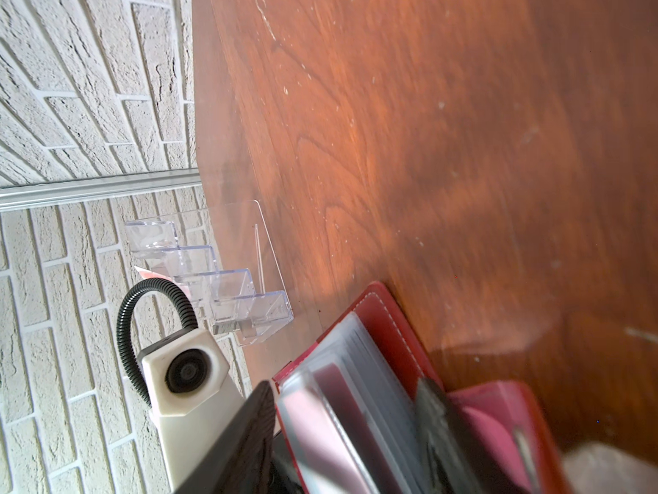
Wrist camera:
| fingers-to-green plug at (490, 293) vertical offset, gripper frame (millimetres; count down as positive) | no green plug in this image |
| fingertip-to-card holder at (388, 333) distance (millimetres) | 26 |
